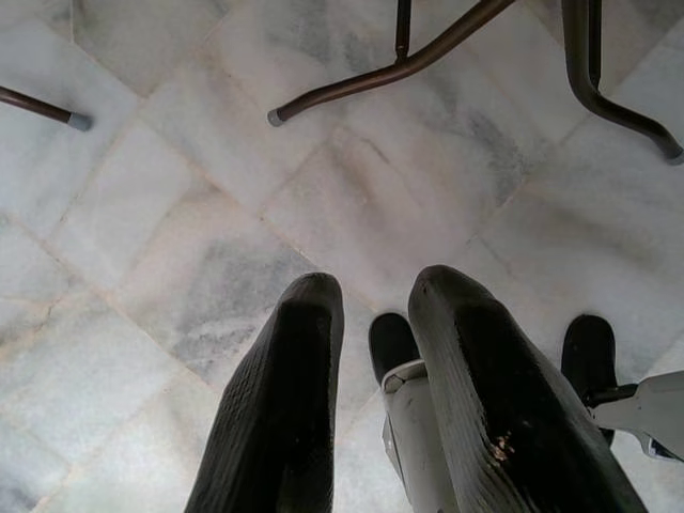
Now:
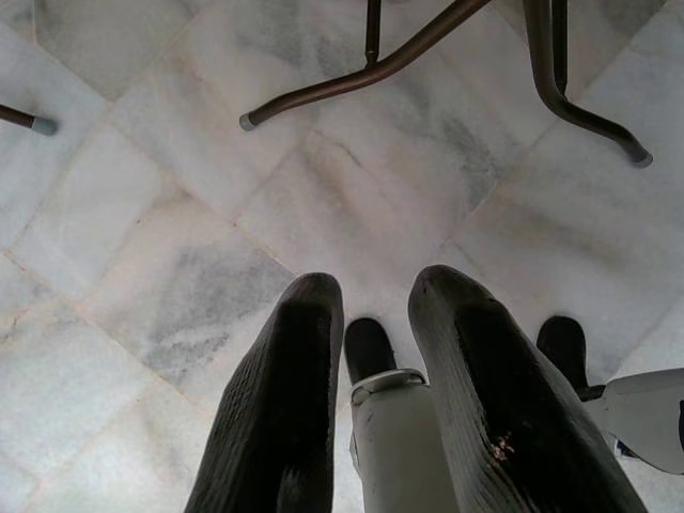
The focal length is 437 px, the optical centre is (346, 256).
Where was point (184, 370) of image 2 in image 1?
[210, 361]
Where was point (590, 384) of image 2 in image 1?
[620, 383]
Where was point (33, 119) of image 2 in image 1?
[69, 114]
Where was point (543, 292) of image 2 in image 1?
[571, 290]
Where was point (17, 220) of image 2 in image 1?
[53, 212]
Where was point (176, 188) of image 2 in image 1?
[205, 182]
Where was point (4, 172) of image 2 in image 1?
[42, 166]
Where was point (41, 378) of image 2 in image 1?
[73, 366]
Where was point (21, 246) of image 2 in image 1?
[56, 237]
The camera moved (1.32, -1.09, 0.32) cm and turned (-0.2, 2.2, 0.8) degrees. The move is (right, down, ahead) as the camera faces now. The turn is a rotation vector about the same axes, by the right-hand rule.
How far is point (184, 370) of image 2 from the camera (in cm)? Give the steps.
Same point in image 1: (210, 361)
Lens distortion: small
With the camera's turn undone = (210, 361) rotated by (0.2, -2.2, -0.8) degrees = (193, 363)
Shift in x = 193 - 184 = 9 px, too small to triangulate
Estimated depth ~ 67.4 cm
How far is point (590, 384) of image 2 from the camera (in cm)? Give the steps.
Same point in image 1: (620, 383)
Lens distortion: small
With the camera's turn undone = (620, 383) rotated by (0.2, -2.2, -0.8) degrees = (599, 375)
Shift in x = 599 - 590 = 9 px, too small to triangulate
Estimated depth ~ 67.0 cm
